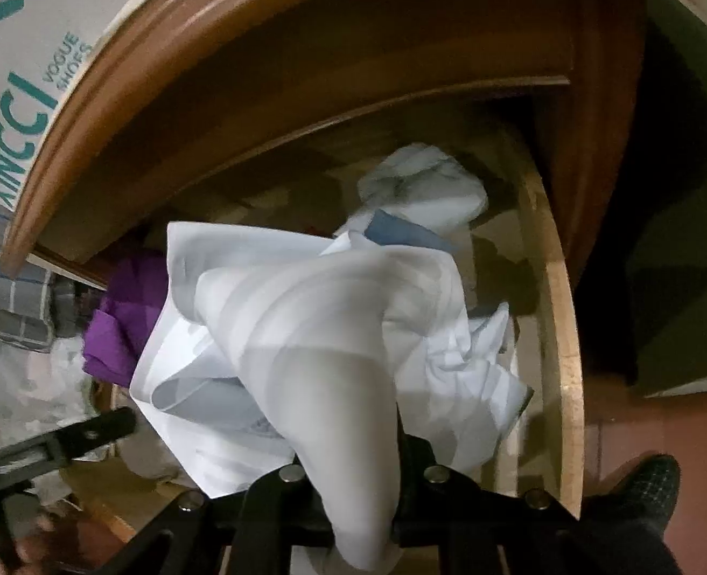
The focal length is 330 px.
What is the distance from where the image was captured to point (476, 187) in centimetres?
20.5

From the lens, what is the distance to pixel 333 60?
0.300ft

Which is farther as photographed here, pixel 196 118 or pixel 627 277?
pixel 627 277

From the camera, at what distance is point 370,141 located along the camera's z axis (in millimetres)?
259

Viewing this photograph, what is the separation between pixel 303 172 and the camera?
0.984 feet

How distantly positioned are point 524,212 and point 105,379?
312mm

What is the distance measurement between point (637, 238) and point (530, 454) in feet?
0.835

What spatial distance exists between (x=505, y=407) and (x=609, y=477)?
349 millimetres

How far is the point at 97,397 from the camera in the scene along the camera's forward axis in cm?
86.8

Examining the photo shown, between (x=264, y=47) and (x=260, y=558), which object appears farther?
(x=264, y=47)

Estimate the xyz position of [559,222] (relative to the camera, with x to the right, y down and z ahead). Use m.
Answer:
(0.120, -0.041, 0.165)

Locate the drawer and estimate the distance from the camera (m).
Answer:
(565, 326), 0.119 m

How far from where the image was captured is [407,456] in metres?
0.089

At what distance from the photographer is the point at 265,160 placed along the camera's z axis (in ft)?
0.918

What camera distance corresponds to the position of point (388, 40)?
83 millimetres

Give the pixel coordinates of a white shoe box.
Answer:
(8, 99)

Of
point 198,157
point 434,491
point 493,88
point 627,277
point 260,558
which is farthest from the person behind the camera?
point 627,277

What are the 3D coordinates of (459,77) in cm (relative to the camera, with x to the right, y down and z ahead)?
(3.6, -7.5, 9.6)

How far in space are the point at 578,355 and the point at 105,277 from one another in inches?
15.45
